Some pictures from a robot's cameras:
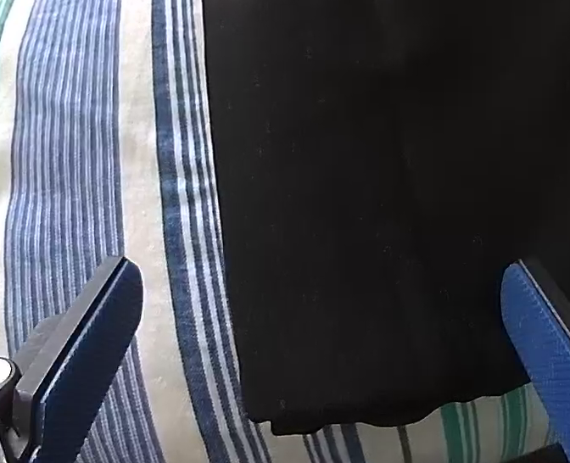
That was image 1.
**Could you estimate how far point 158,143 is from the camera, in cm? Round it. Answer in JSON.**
{"result_cm": 19}

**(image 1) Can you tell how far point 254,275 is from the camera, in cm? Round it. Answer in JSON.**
{"result_cm": 13}

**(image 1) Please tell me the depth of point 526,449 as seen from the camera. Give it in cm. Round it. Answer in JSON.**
{"result_cm": 16}

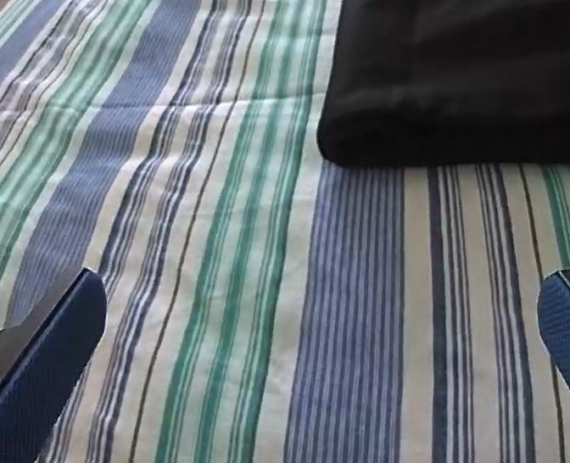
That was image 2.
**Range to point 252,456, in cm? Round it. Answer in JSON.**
{"result_cm": 24}

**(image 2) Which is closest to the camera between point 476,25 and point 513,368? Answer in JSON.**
{"result": "point 513,368"}

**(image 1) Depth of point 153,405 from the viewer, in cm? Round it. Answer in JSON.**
{"result_cm": 16}

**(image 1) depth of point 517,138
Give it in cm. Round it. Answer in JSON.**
{"result_cm": 13}

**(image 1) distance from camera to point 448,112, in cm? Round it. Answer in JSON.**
{"result_cm": 14}

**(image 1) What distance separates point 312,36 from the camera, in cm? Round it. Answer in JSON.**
{"result_cm": 15}

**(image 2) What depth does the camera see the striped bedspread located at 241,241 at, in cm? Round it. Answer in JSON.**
{"result_cm": 31}

